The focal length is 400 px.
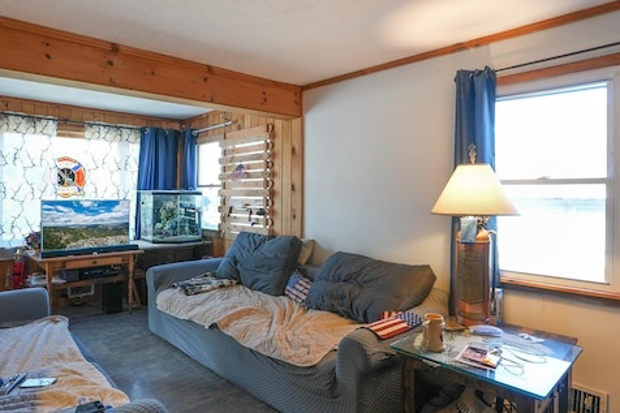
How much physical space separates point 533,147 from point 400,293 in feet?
3.90

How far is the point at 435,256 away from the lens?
113 inches

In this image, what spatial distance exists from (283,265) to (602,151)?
2220 millimetres

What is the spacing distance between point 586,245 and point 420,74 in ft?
4.87

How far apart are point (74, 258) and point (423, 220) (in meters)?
3.33

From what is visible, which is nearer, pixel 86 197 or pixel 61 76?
pixel 61 76

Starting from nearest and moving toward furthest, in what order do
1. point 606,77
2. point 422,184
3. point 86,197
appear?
point 606,77, point 422,184, point 86,197

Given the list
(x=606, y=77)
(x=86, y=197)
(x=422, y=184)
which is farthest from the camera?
(x=86, y=197)

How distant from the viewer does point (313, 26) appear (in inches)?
93.3

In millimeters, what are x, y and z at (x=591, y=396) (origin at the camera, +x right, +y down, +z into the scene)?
(1490, 1011, 2327)

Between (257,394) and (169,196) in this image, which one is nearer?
(257,394)

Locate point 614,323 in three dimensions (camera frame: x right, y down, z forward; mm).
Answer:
(1570, 606, 2269)

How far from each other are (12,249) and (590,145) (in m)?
5.12

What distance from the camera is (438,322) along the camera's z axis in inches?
74.5

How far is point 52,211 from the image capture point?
3769mm

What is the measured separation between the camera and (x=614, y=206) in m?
2.26

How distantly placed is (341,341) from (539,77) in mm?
1884

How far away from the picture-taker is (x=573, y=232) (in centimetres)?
241

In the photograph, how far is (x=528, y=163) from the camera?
2.55 metres

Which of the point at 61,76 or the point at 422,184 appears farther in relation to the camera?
the point at 422,184

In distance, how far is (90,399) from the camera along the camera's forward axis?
1614 millimetres

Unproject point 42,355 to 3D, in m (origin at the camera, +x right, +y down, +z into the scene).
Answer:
(-1.44, 0.80, 2.03)

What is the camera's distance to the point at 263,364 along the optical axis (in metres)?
2.44
